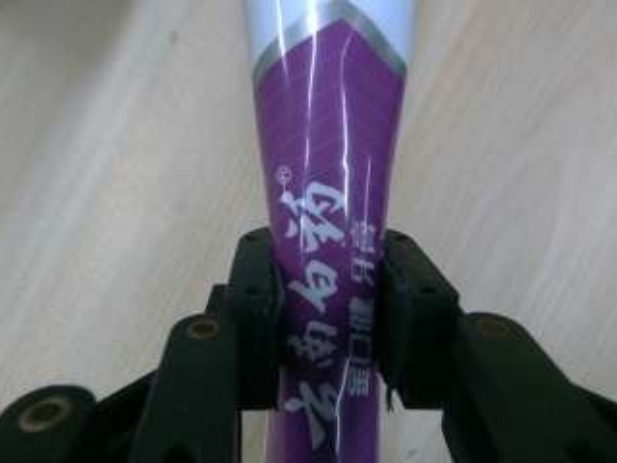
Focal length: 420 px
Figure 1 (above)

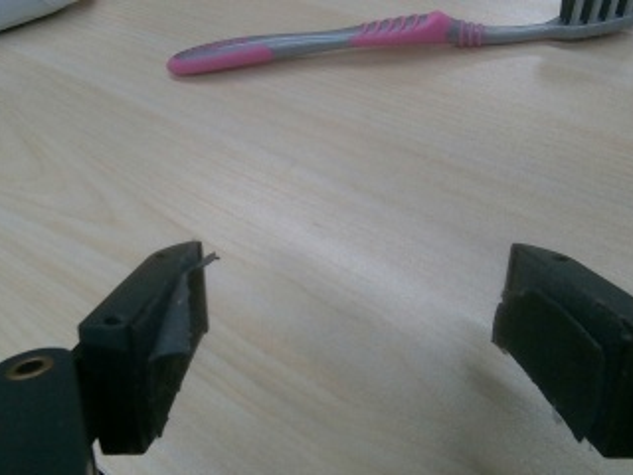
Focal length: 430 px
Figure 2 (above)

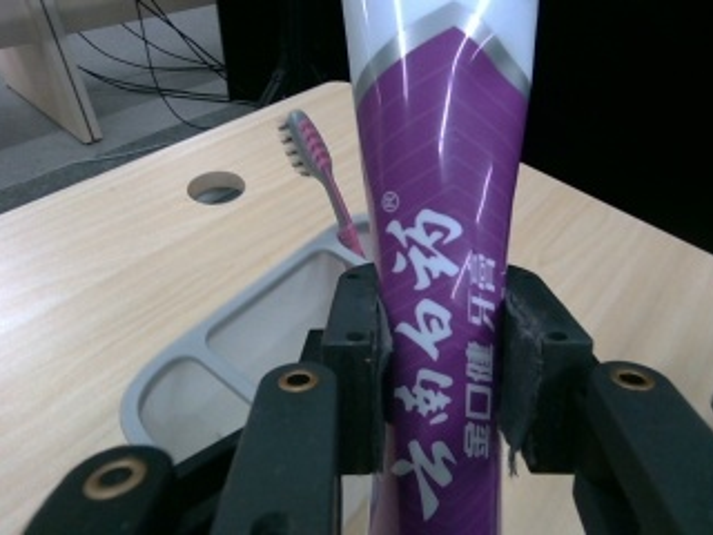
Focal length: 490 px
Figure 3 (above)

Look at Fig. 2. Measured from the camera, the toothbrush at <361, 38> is 16.9 cm away.
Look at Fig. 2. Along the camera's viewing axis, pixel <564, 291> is 7.4 cm out.
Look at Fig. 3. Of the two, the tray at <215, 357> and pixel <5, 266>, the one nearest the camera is the tray at <215, 357>.
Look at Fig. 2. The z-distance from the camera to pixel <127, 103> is 18.6 cm.
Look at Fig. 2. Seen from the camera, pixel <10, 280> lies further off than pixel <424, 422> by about 4.0 cm.
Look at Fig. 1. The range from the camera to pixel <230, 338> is 6.5 cm.
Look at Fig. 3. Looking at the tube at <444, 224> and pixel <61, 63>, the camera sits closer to the tube at <444, 224>.
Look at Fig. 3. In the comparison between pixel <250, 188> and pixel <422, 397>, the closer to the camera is pixel <422, 397>.
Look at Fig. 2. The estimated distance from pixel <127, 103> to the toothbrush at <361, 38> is 10.3 cm.
